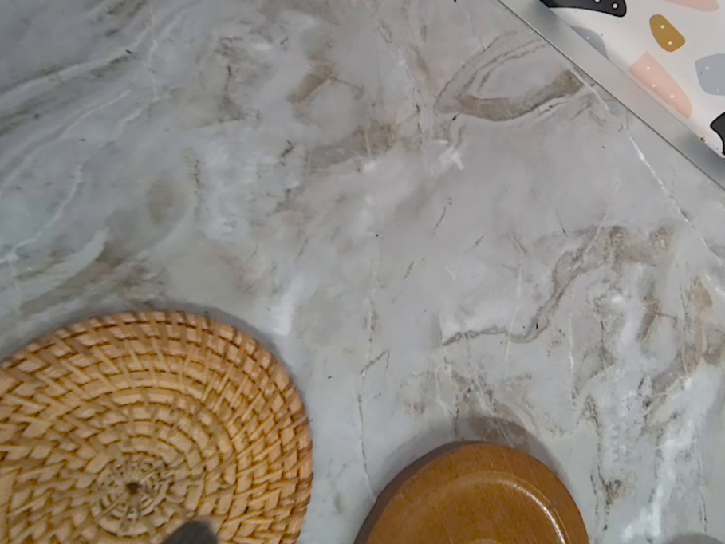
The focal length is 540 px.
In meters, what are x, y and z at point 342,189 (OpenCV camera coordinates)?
(-0.006, -0.033, 0.233)

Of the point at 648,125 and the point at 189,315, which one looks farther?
the point at 648,125

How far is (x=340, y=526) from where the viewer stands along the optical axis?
0.696 ft

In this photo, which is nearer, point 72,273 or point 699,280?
point 72,273

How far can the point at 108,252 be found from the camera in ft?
0.68

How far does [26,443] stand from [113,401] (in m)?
0.02

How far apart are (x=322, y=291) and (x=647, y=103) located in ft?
0.78

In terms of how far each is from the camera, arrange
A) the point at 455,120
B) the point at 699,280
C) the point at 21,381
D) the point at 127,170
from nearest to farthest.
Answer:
the point at 21,381 → the point at 127,170 → the point at 455,120 → the point at 699,280

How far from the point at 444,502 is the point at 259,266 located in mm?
112

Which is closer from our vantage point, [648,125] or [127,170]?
[127,170]

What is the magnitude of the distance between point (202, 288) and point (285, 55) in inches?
3.82

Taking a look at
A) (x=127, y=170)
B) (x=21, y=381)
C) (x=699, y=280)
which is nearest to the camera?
(x=21, y=381)

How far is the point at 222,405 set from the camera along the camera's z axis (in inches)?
8.06

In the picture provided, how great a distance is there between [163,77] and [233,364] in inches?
4.13

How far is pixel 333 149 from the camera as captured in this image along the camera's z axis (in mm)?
235

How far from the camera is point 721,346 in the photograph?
0.918 ft

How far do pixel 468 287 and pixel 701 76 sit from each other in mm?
208

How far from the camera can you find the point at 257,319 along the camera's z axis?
0.710 ft

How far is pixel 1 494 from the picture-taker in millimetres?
185

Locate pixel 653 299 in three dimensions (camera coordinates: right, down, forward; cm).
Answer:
(16.1, 1.5, 27.1)

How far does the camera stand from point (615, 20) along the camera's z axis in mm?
293

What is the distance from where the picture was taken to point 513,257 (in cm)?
25.1

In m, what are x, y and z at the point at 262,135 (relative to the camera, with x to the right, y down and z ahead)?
(-0.038, -0.052, 0.228)
